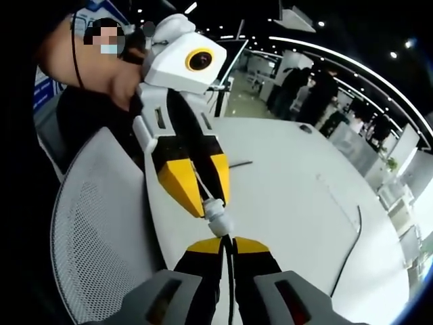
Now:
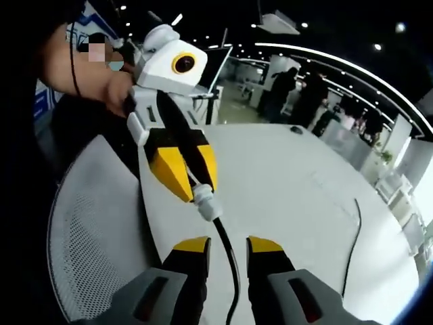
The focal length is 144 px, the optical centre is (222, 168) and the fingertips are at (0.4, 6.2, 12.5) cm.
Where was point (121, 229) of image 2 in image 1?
[125, 225]
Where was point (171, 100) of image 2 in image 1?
[183, 100]
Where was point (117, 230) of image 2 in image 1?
[121, 226]
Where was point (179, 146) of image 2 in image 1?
[191, 156]
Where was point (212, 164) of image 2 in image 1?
[225, 175]
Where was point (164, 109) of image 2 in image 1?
[174, 111]
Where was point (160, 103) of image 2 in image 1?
[170, 105]
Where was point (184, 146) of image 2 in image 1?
[196, 155]
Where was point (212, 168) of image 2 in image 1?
[224, 180]
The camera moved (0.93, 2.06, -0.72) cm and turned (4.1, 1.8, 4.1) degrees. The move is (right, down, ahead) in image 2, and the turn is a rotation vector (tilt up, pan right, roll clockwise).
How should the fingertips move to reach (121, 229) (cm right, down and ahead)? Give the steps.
Match in image 1: (125, 225)
Lens distortion: noticeable, but triangulation still works here
Without the rotation = (125, 225) rotated by (-4.1, -1.8, -4.1) degrees = (120, 246)
Shift in y = 246 - 229 = 17 px
Pixels from centre = 246 - 168 = 78 px
Depth = (focal length * move down - pixels from centre * move ahead) / shift = (144 * 2.06 - 78 * (-0.72)) / 17 = (296.64 - (-56.16)) / 17 = 352.8 / 17 = 20.8 cm
Right of the camera ~ -19.4 cm
Down from the camera ~ 11.7 cm
Offset = (right, down, depth) - fingertips = (-19.4, 11.7, 20.8) - (0.4, 6.2, 12.5) = (-19.8, 5.5, 8.3) cm
Is that point where the fingertips would close? no
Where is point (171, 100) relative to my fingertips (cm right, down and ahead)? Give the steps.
Match in image 1: (183, 100)
Lens distortion: too large to triangulate
Depth by eye ~ 14.2 cm
Right of the camera ~ -5.7 cm
Down from the camera ~ -7.7 cm
Offset = (right, down, depth) - fingertips = (-5.7, -7.7, 14.2) - (0.4, 6.2, 12.5) = (-6.1, -13.9, 1.7) cm
Is that point where the fingertips would close? no
